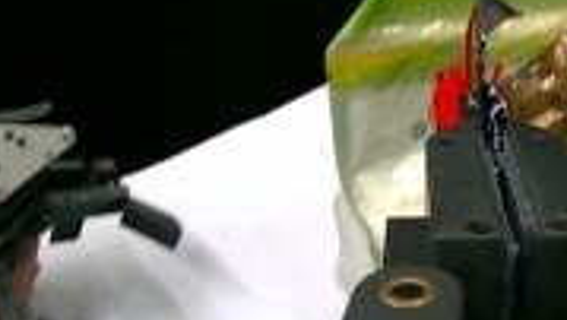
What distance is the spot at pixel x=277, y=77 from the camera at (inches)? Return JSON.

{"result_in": 56.9}

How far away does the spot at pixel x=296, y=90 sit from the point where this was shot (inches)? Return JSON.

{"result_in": 58.2}

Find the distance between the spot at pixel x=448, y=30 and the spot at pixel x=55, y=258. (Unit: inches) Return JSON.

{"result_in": 14.0}

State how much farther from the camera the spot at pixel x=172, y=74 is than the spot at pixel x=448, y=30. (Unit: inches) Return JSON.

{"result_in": 39.5}

